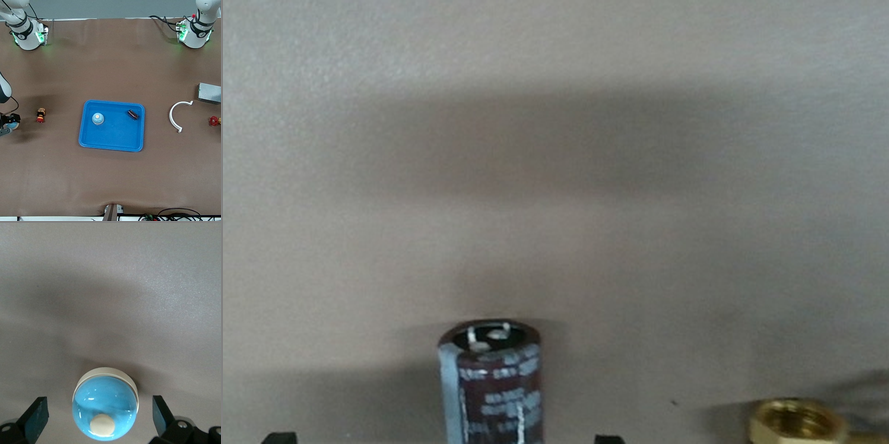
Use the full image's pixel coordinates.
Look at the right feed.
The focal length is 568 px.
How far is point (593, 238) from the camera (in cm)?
17.4
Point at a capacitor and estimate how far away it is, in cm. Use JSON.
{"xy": [495, 409], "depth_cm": 15.9}
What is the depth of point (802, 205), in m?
0.17
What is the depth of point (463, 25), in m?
0.16
